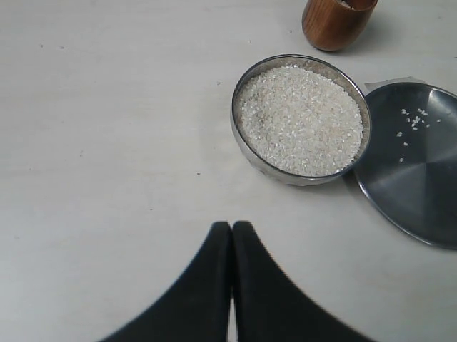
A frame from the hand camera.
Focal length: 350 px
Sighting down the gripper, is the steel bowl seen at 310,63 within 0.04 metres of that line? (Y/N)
N.

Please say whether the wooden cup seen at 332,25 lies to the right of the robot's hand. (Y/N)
Y.

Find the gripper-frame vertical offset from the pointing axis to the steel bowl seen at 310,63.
Up: 0.032 metres.

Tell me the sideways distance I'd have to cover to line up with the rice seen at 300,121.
Right: 0.073 metres.

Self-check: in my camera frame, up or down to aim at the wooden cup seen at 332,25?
Up.

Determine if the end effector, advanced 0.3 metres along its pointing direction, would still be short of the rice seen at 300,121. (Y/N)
N.

